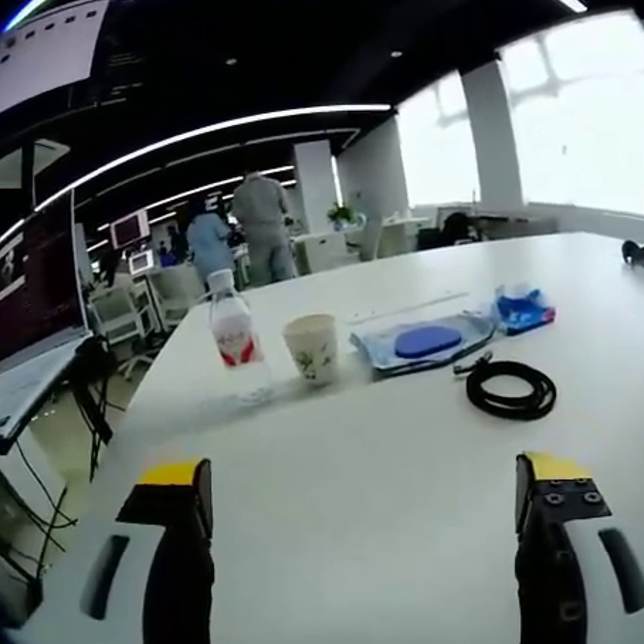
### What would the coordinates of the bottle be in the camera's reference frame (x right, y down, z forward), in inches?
(-5.6, -0.1, 13.2)

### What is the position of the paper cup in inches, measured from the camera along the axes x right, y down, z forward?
(-2.1, 0.2, 14.4)

